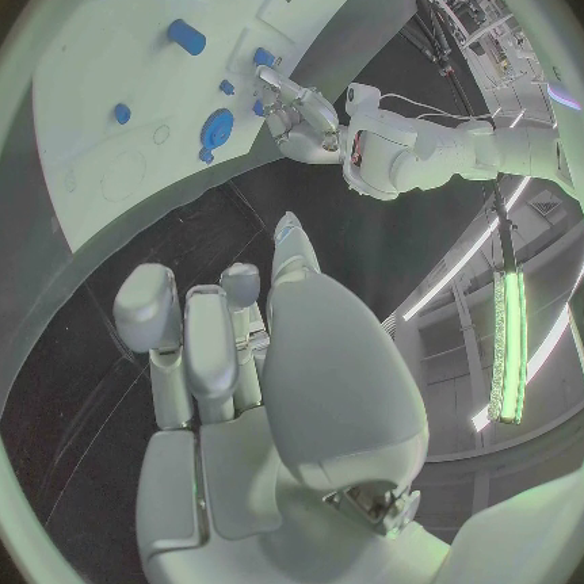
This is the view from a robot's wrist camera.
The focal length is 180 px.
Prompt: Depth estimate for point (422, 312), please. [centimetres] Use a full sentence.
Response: Measured from the camera, point (422, 312) is 243.1 centimetres away.

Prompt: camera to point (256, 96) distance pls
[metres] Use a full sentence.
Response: The camera sees point (256, 96) at a depth of 0.253 metres.

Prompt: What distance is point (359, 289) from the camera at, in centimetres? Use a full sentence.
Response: Point (359, 289) is at a depth of 122.7 centimetres.

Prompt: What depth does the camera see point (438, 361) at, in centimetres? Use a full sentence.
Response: From the lens, point (438, 361) is about 224.8 centimetres away.

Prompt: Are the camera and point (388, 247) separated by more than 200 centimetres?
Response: no

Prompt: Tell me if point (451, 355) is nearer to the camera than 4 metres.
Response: yes

